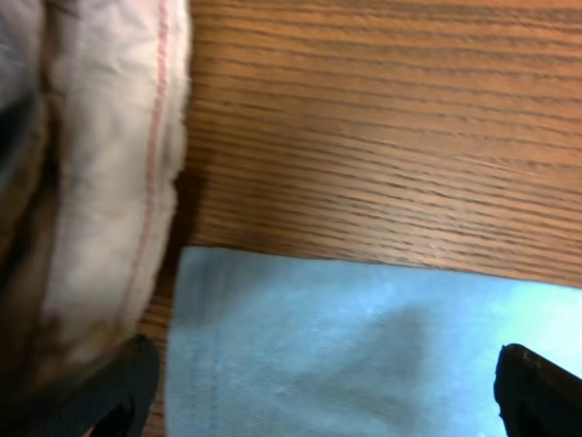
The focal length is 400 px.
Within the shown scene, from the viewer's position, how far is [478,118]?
0.440 ft

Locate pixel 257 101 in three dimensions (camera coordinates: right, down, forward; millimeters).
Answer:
(-11, -41, 140)

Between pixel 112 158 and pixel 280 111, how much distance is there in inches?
2.22

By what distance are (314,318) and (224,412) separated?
0.043m

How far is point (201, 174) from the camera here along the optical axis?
14.0cm

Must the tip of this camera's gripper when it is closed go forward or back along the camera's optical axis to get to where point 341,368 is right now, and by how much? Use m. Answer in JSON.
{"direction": "forward", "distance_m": 0.038}

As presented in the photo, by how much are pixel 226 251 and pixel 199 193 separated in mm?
22

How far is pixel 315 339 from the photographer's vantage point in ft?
0.440

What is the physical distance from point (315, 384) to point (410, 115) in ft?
0.323

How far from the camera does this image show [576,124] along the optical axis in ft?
0.432

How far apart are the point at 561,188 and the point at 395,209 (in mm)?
61

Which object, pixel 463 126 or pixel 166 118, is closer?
pixel 166 118

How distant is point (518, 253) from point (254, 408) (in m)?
0.106

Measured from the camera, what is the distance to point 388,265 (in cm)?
13.4

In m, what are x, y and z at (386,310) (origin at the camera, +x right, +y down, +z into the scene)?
(0.033, 0.032, 0.133)

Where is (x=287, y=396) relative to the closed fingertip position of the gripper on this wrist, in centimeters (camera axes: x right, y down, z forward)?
(-0.9, 2.6, 3.9)

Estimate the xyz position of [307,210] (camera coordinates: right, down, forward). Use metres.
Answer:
(0.006, -0.003, 0.136)

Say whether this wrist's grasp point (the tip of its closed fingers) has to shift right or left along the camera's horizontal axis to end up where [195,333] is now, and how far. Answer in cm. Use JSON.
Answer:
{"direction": "left", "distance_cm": 4.1}

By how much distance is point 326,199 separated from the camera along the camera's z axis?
0.137 meters

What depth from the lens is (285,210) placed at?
0.137m

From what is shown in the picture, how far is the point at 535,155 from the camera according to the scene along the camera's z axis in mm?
132

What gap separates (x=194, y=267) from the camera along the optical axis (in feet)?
0.453

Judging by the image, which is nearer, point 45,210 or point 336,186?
point 45,210

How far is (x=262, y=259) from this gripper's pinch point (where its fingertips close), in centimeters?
5.0
